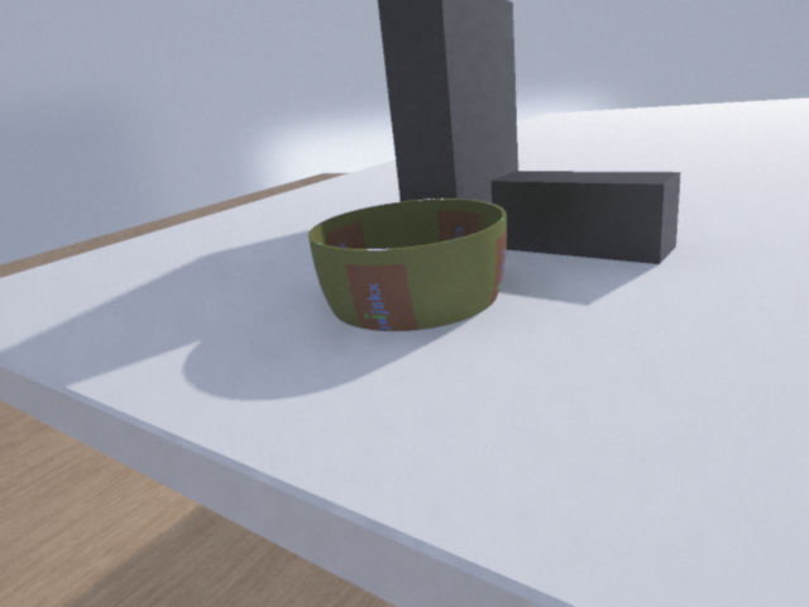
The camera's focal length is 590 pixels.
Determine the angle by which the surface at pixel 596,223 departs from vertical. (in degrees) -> roughly 0 degrees
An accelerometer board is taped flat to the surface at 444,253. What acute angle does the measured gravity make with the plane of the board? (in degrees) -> roughly 1 degree
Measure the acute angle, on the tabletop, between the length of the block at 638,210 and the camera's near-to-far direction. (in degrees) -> roughly 51 degrees
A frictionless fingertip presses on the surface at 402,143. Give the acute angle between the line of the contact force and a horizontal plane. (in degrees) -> roughly 0 degrees
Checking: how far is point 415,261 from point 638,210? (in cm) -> roughly 14 centimeters
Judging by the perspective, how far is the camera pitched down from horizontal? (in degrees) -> roughly 21 degrees
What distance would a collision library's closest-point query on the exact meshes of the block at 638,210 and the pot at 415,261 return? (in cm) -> roughly 4 centimeters
